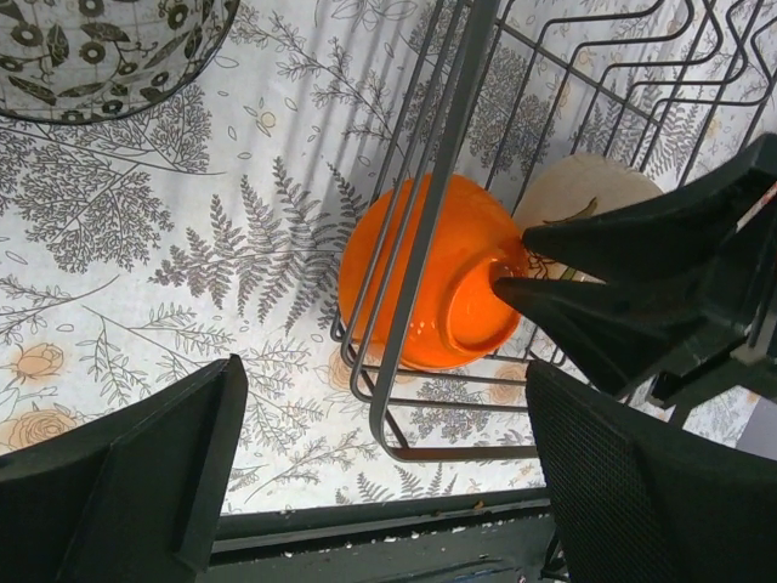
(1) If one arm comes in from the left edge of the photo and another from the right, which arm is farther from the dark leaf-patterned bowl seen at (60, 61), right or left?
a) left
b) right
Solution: b) right
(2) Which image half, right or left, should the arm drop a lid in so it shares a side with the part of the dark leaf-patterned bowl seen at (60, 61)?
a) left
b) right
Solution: a) left
